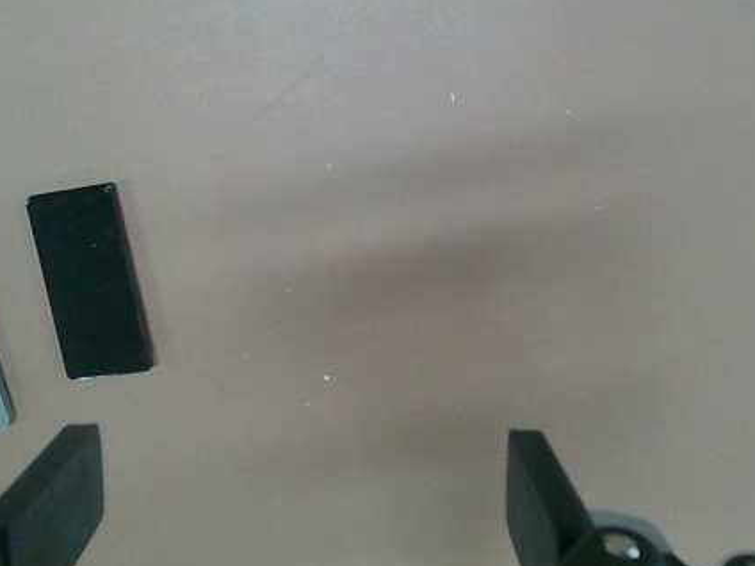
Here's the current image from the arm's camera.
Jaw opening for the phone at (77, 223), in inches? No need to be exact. 3 inches
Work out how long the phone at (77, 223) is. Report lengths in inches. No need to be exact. 6 inches
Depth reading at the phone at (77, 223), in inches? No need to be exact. 22 inches
